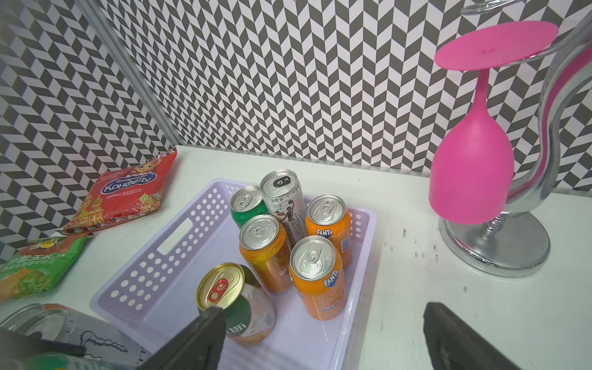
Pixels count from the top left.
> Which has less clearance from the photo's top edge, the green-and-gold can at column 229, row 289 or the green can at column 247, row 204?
the green can
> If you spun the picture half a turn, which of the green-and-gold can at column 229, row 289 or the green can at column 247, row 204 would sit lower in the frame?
the green can
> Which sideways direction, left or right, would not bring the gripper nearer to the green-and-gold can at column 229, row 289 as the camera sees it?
right
